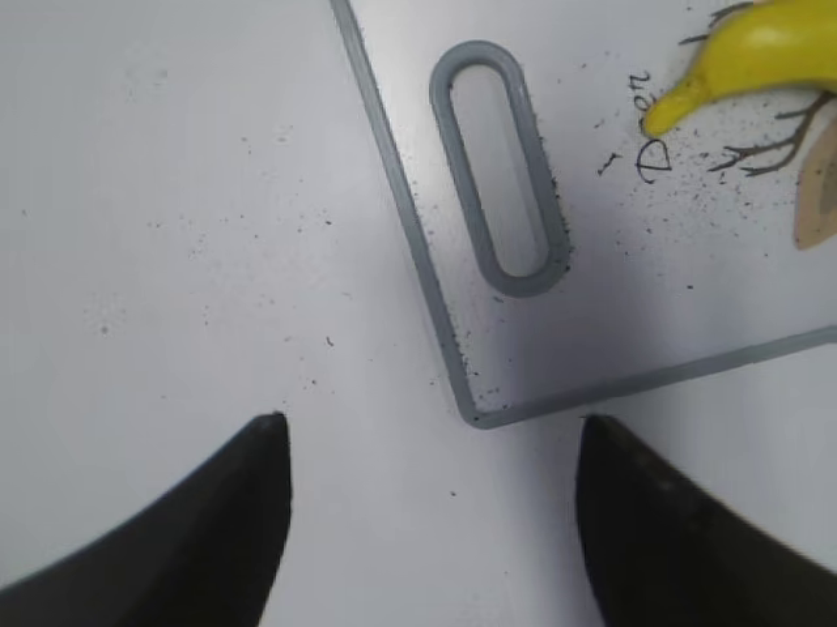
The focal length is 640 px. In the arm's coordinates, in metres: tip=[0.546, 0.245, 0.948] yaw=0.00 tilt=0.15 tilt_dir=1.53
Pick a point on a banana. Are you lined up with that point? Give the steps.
Banana: pixel (780, 42)
Spot straight below the gripper: (426, 285)
Offset right in the image ≈ 0.127 m
Offset up in the image ≈ 0.100 m
Image right, in the arm's axes = (cos(yaw), sin(yaw)) = (cos(0.00), sin(0.00)) = (1.000, 0.000)
Image up, in the arm's axes = (-sin(yaw), cos(yaw)) = (0.000, 1.000)
Move = offset right * image right + offset up * image up = 0.127 * (1.000, 0.000) + 0.100 * (0.000, 1.000) = (0.127, 0.100) m
New position = tip + move = (0.546, 0.245) + (0.127, 0.100) = (0.673, 0.345) m
Length of the move = sqrt(0.127^2 + 0.100^2) = 0.162 m
Lined up (within 0.02 m)? 0.162 >= 0.02, so no
